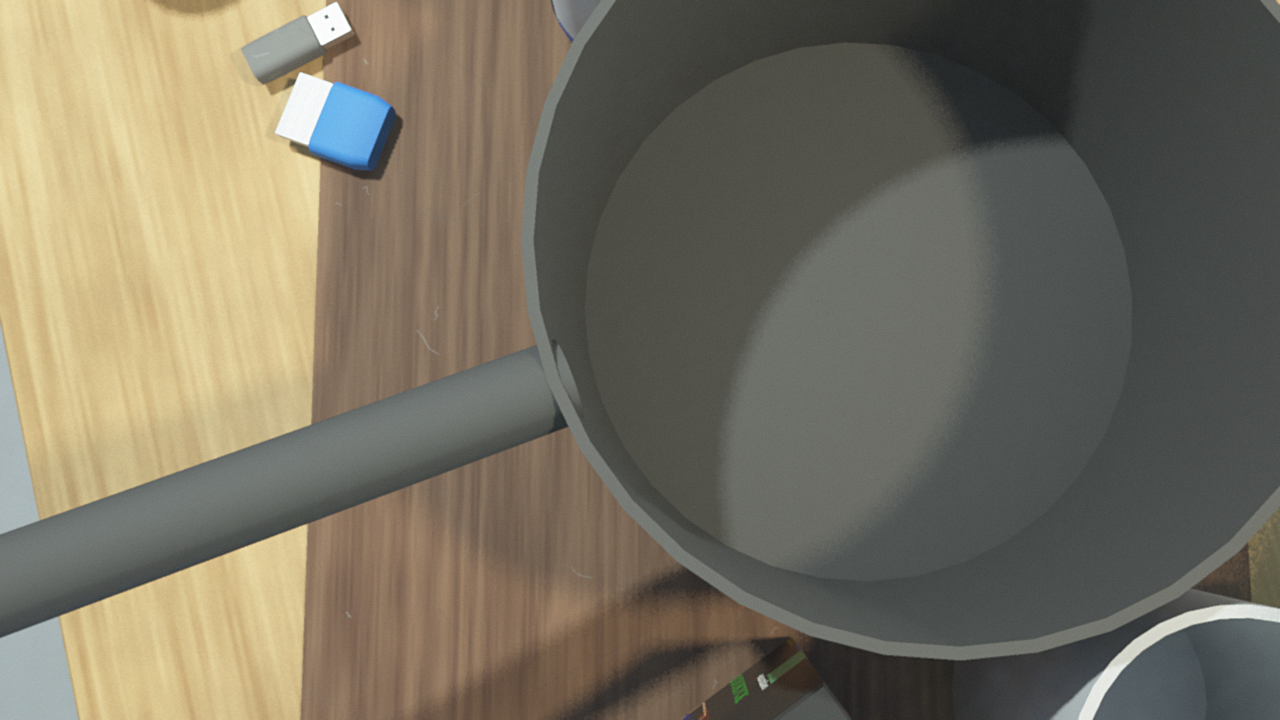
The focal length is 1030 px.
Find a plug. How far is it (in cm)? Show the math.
Location: (296, 43)
Edges: (250, 67), (345, 18)
Size in pixels = √((345 − 250)² + (67 − 18)²) = 107 px
Physical size ≈ 3.7 cm
Depth = focal length × physical size ÷ size in pixels = 1030 × 3.7 ÷ 107 = 35.6 cm
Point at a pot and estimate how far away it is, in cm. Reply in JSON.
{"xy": [849, 322], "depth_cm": 35.6}
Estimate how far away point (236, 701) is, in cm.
35.4
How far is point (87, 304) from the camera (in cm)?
37.0
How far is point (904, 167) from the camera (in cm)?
36.1
